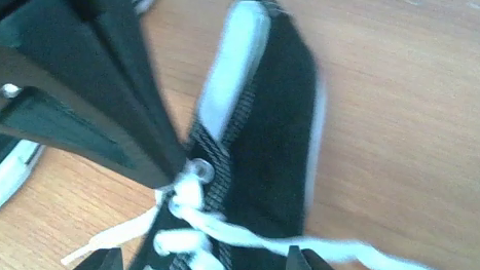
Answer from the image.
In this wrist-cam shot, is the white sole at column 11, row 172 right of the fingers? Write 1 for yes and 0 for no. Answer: 0
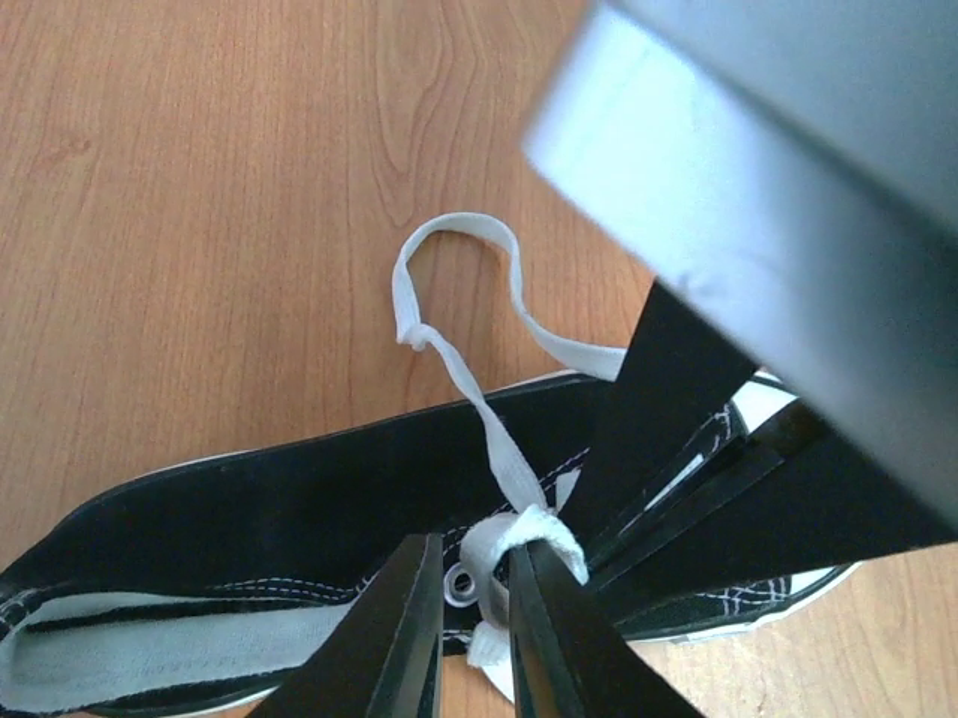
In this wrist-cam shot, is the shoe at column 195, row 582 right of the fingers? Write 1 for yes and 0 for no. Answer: 0
